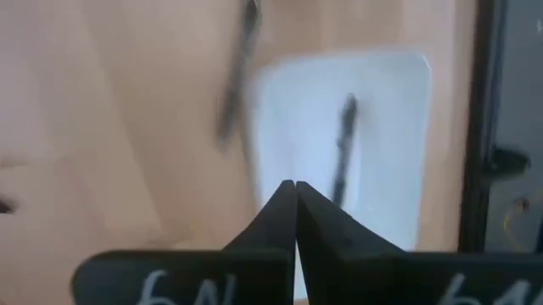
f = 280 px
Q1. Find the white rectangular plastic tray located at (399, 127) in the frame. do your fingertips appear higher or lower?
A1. Lower.

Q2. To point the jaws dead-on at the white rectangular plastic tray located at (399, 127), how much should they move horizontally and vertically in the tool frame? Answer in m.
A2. 0.136 m right and 0.028 m down.

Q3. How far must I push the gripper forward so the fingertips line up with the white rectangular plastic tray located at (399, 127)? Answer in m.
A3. 0.209 m.

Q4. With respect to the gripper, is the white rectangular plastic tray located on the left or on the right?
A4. Right.

